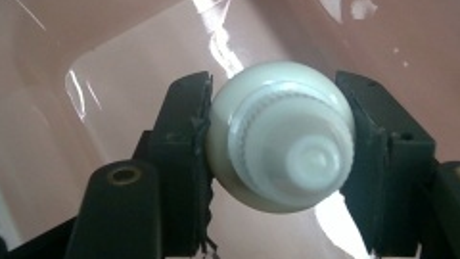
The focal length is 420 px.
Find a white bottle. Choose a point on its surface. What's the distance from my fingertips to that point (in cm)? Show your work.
Where the fingertips would meet: at (269, 106), depth ≈ 11.2 cm
White bottle: at (282, 137), depth ≈ 7.5 cm
Ahead = object depth - fingertip depth = 7.5 - 11.2 = -3.7 cm
Right of the fingertips ≈ -0.1 cm
Down from the fingertips ≈ 0.3 cm
Distance = sqrt(ahead^2 + right^2 + down^2) = sqrt((-3.7)^2 + (-0.1)^2 + 0.3^2) = 3.7 cm
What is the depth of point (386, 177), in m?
0.07
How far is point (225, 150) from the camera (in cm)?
8.2
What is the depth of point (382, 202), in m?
0.08
